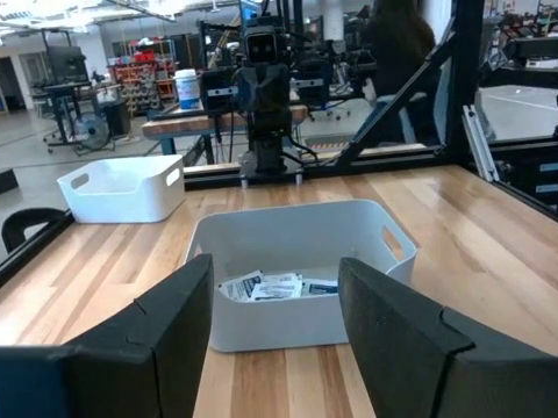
Q: In terms of depth, which comes first from the camera: pixel column 276, row 86 or pixel column 363, row 168?
A: pixel column 276, row 86
Q: Work out whether pixel column 459, row 72 or pixel column 29, row 286 is the more distant one.
A: pixel column 459, row 72
Q: Pixel column 262, row 369 — depth? Roughly is fine.
A: 12 inches
Q: For this image, determine the depth of pixel column 142, row 57. Roughly is fine.
A: 163 inches
Q: Can you tell how far pixel column 440, row 161 is from the camera? Roughly is fine.
A: 33 inches
Q: Report the point-to-point distance between pixel column 440, row 161 and pixel column 363, row 168. Roughly is fine.
A: 7 inches
Q: Tell me how far it is between pixel column 142, row 57 and pixel column 262, row 369. Roughly is fine.
A: 178 inches
Q: What's the spatial distance between pixel column 29, row 286 and pixel column 276, row 86? Roughly is fine.
A: 17 inches
